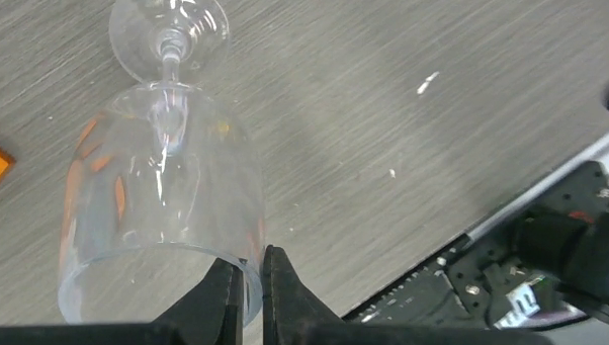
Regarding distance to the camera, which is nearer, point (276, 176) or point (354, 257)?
point (276, 176)

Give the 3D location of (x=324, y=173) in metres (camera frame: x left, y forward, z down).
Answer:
(-0.017, 0.412, 0.001)

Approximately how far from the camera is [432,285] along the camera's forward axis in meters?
0.46

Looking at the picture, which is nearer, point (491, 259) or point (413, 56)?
point (413, 56)

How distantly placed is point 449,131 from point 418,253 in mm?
125

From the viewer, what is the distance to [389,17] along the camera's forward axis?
41.0 cm

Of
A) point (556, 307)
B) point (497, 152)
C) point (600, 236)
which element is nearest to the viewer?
point (600, 236)

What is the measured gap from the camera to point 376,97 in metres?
0.42

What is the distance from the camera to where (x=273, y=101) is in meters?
0.39

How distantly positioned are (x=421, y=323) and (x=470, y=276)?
0.07 m

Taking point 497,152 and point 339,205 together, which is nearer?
point 339,205

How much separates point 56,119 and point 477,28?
387 millimetres

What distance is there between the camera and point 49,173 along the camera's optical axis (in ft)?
1.12

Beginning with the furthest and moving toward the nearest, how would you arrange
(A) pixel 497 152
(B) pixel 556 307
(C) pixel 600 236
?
(B) pixel 556 307 > (A) pixel 497 152 > (C) pixel 600 236

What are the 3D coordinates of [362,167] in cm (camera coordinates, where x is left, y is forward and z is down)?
(-5.4, 42.2, -0.4)

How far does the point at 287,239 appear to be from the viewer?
0.41 m

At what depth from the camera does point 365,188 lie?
0.42 metres

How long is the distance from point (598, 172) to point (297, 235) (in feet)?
1.07

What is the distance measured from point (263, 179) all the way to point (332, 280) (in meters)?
0.12

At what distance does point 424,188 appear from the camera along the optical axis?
0.44 meters

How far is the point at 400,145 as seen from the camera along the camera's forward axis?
0.43 metres

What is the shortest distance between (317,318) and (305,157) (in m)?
0.32

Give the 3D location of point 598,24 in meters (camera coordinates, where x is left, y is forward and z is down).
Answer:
(-0.290, 0.474, -0.146)
